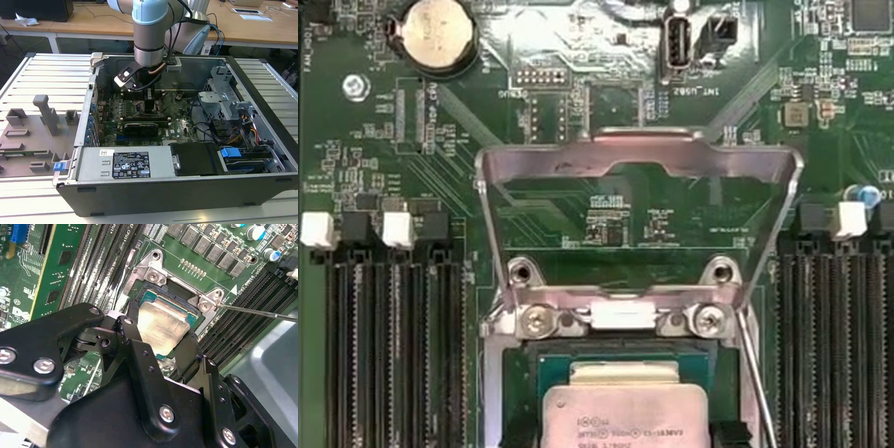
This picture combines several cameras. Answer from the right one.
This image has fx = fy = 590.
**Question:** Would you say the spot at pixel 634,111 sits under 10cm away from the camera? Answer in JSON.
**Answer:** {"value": false}

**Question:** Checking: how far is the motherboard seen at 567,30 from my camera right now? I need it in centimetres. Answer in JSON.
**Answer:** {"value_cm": 16.6}

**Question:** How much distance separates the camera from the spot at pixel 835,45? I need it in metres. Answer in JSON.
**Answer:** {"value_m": 0.168}

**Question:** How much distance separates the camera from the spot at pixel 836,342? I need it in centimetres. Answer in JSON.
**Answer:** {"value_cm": 16.3}

